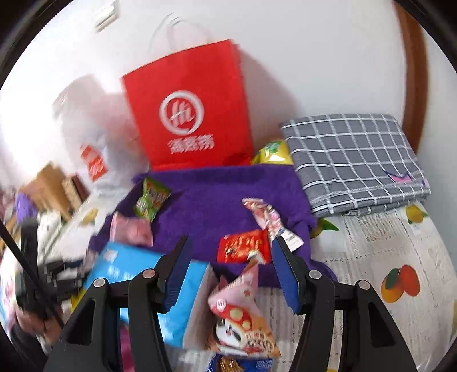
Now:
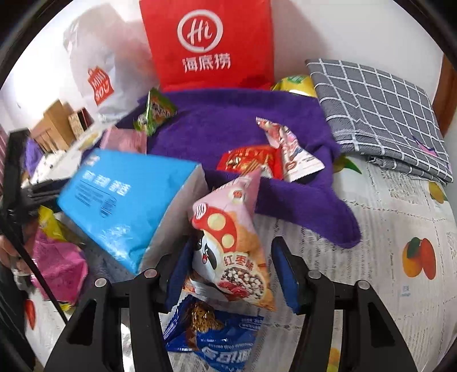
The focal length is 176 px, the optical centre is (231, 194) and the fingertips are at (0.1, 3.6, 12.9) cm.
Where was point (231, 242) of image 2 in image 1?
[249, 325]
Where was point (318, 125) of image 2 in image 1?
[296, 199]
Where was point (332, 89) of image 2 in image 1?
[305, 153]
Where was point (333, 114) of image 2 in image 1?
[308, 182]
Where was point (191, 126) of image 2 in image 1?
[186, 211]
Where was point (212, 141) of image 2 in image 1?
[208, 226]
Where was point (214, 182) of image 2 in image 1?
[220, 272]
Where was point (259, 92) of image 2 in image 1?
[242, 168]
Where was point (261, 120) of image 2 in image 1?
[247, 200]
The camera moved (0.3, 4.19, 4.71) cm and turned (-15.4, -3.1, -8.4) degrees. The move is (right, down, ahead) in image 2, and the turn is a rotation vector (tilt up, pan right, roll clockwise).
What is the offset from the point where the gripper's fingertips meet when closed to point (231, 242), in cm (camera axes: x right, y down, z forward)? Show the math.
In image 1: (249, 325)
Lens distortion: too large to triangulate
Depth ~ 8.8 cm
Right of the camera = (x - centre x) * depth / focal length = (231 - 231) * 8.8 / 176 = 0.0 cm
Down from the camera = (y - centre y) * depth / focal length = (242 - 194) * 8.8 / 176 = 2.4 cm
From the fingertips = (right, down, depth) - fingertips = (0.0, 2.4, 8.8) - (0.1, 3.6, 12.9) = (-0.1, -1.2, -4.1) cm
Between the fingers? no
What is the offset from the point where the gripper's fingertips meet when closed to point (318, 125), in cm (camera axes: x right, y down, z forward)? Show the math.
In image 1: (296, 199)
Lens distortion: too large to triangulate
Depth ~ 19.0 cm
Right of the camera ~ 10.8 cm
Down from the camera ~ -8.7 cm
From the fingertips = (right, down, depth) - fingertips = (10.8, -8.7, 19.0) - (0.1, 3.6, 12.9) = (10.7, -12.3, 6.1) cm
Between the fingers? no
